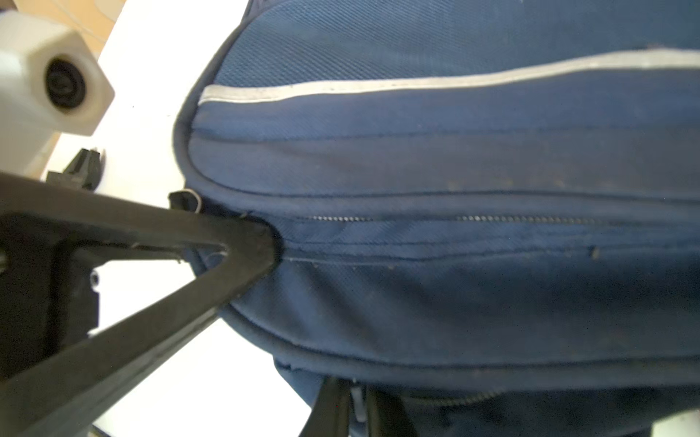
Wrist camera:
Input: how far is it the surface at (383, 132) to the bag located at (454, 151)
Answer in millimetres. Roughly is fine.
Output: 23
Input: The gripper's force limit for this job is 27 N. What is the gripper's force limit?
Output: The gripper's force limit is 27 N.
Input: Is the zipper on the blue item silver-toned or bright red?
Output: Not bright red
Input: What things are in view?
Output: A blue zippered bag with a pale stripe, black gripper parts, a white piece with a dark round hole, and a white surface are in view.
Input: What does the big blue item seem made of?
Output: Fabric
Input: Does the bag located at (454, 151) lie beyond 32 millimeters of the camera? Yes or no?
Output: Yes.
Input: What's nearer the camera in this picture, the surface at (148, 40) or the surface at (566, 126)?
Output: surface at (566, 126)
